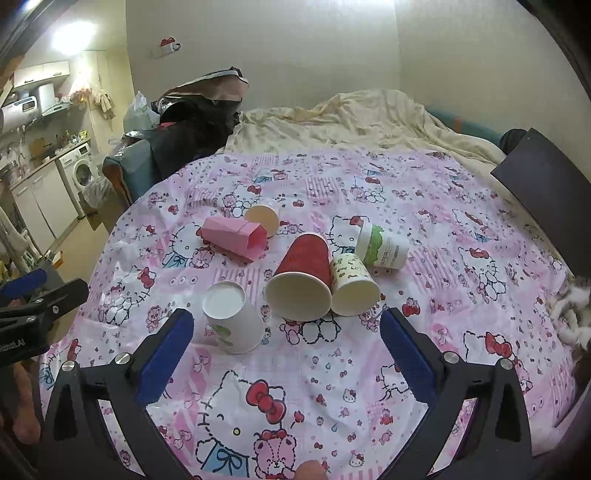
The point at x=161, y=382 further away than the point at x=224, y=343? No.
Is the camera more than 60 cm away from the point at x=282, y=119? Yes.
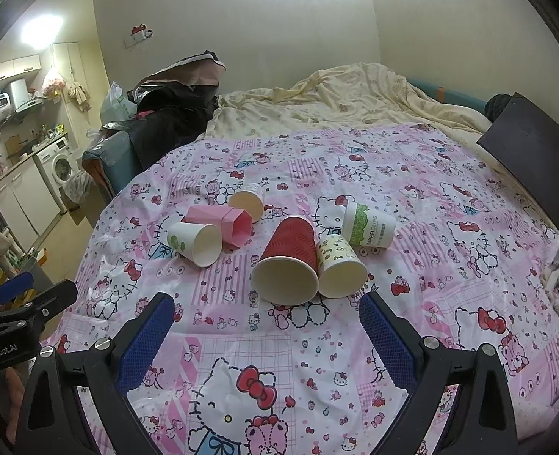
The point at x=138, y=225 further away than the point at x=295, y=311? Yes.
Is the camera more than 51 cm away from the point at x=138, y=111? Yes.
